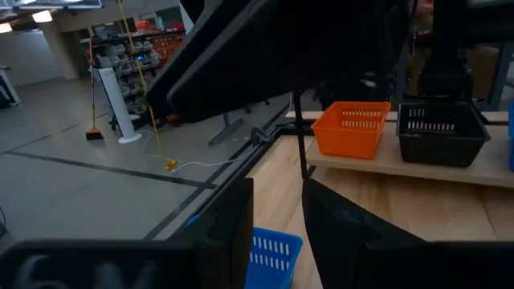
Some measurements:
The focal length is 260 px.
Q1. The shelf board located at [487, 172]: left or right of the hand?
A1. It's right for the shelf board located at [487, 172].

Q2. If the hand keeps moving straight where it points, how far until the fingertips are level with the shelf board located at [487, 172], in centimeters?
A2. About 23.5 cm along the axis.

Q3. How far ahead of your fingertips is the blue basket located at [275, 245], counting only the way the gripper faces, in centimeters?
A3. Estimated 15.3 cm.

Q4. In the wrist image, what vertical offset does the blue basket located at [275, 245] have from the end effector's pointing axis, in centimeters?
A4. Just 15.9 cm down.

